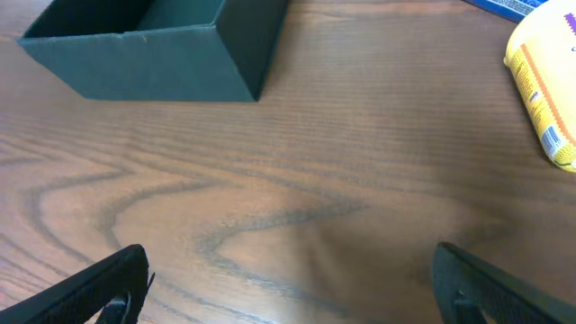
how far sideways is the container at [541, 49] from the tool tip
Use cm.
14.3 centimetres right.
In the camera on the hand, the container at [541, 49] is how much up or down from the gripper center line in cm?
6.0 centimetres up.
